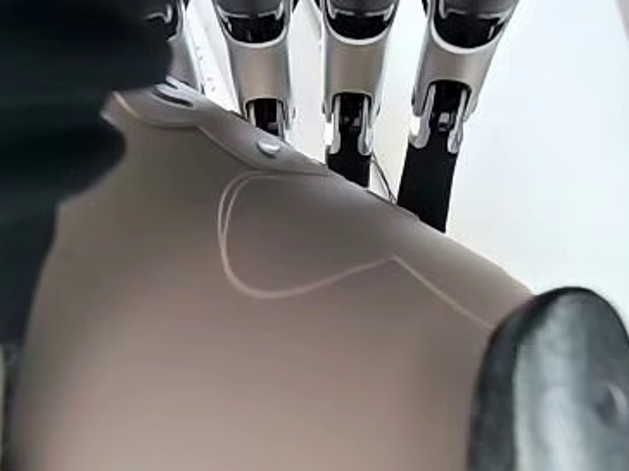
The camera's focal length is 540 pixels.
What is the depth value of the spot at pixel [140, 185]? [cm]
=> About 8.7 cm.
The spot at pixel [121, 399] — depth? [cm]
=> Close to 8.4 cm.
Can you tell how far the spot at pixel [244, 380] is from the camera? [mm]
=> It's 86 mm away.
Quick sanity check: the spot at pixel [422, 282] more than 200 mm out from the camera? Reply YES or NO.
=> NO
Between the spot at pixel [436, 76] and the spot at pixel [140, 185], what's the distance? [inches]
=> 3.1 in or so.
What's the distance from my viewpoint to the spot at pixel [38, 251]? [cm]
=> The depth is 6.5 cm.
